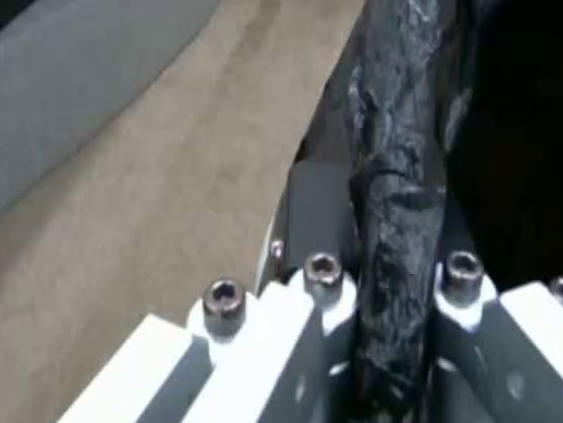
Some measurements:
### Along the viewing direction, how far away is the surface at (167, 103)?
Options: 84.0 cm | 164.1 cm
84.0 cm

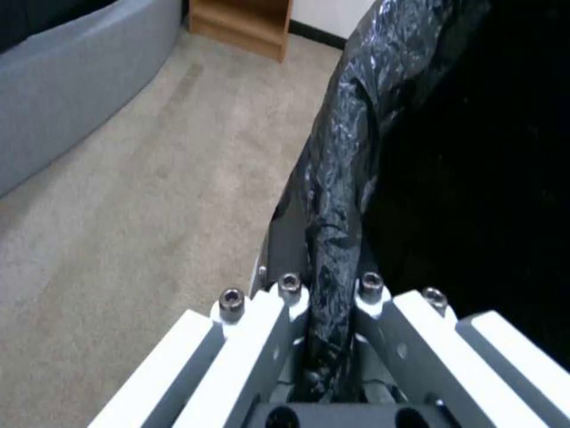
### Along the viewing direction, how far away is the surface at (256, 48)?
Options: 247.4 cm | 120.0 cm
120.0 cm

